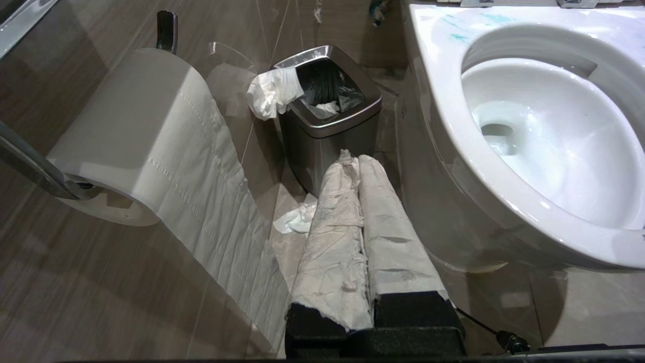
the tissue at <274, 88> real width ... 106 mm
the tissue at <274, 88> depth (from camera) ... 659 mm
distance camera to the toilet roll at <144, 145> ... 188 mm
